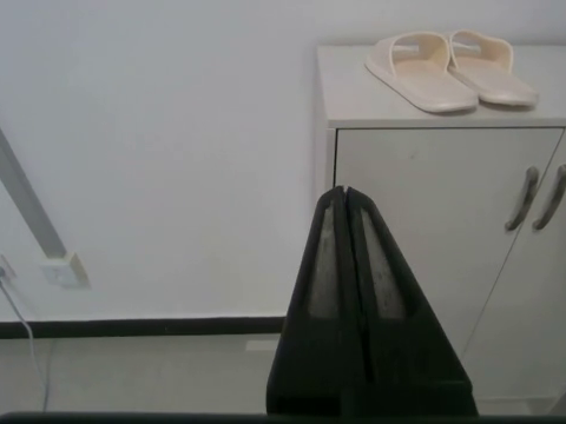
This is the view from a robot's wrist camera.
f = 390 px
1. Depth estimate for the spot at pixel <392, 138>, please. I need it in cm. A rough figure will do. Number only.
34
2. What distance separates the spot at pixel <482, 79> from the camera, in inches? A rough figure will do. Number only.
14
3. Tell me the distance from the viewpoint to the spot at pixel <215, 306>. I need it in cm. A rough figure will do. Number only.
84
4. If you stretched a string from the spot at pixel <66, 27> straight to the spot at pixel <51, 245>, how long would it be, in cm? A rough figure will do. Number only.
39
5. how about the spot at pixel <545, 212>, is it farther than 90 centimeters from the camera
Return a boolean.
false
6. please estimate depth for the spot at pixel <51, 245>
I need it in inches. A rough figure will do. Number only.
28
